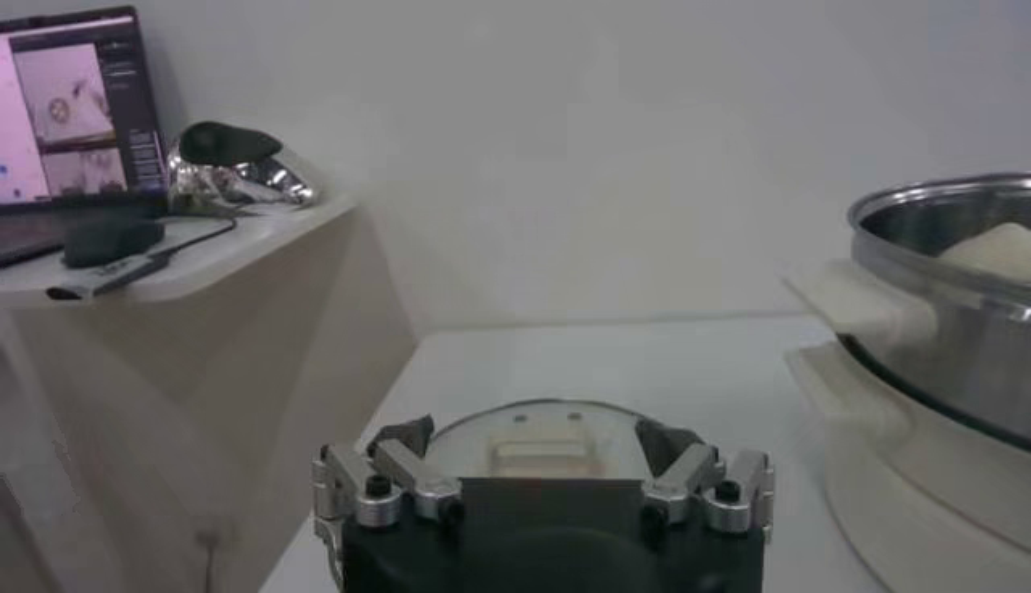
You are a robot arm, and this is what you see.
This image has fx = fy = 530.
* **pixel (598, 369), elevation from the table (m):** 0.000
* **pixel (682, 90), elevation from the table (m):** 0.285
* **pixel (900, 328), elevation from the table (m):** 0.190
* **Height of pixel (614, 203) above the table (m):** 0.158
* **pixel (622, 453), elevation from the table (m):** 0.000
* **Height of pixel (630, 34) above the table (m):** 0.350
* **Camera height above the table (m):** 0.323
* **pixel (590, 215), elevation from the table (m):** 0.144
